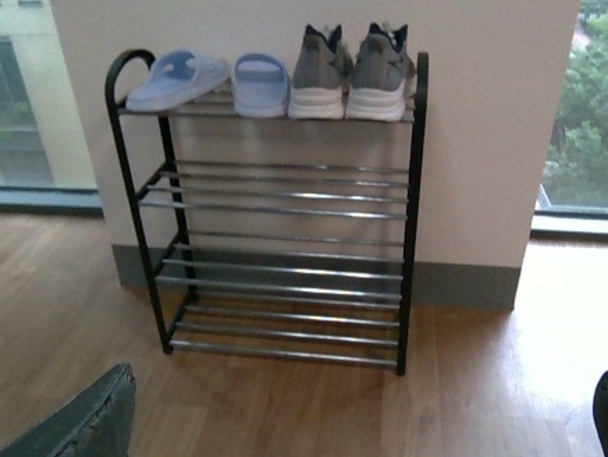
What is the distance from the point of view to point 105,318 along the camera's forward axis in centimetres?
135.1

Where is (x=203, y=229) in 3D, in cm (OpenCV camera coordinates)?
(-23.2, 0.3, 130.1)

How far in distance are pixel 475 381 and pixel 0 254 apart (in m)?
1.35

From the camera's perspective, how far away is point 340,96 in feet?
2.99

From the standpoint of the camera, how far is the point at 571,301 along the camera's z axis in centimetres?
133.0

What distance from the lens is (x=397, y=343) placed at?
117.6 centimetres

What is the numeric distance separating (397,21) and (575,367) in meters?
0.79

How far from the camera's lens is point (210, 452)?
3.264 ft

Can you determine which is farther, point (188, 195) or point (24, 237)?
point (24, 237)

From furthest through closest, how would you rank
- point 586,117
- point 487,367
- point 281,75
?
1. point 586,117
2. point 487,367
3. point 281,75

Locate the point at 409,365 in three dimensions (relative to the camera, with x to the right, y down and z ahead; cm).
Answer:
(22.6, 29.3, 116.3)

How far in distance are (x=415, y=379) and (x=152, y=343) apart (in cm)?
59.7

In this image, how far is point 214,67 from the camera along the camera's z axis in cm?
99.4

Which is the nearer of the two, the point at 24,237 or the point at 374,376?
the point at 374,376

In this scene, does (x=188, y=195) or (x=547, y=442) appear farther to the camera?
(x=188, y=195)

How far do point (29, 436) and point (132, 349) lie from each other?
1252mm

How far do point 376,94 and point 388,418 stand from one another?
1.970 ft

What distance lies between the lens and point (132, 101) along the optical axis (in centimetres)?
93.7

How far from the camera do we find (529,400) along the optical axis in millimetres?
1067

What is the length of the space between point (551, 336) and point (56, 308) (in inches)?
47.06

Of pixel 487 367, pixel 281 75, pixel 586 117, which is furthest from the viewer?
pixel 586 117

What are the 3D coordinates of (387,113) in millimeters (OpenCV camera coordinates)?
(136, -185, 907)

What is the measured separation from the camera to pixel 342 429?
1026 millimetres
